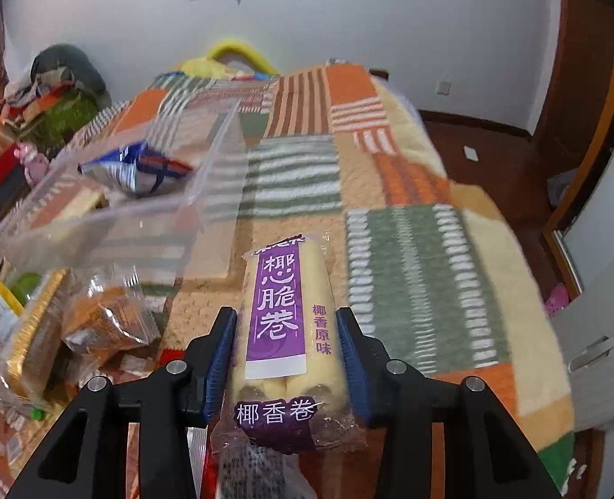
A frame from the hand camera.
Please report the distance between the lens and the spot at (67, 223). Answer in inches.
5.2 inches.
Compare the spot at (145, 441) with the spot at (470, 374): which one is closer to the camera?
The spot at (145, 441).
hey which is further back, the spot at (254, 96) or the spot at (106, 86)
The spot at (106, 86).
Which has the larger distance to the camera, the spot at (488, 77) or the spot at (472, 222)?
The spot at (488, 77).
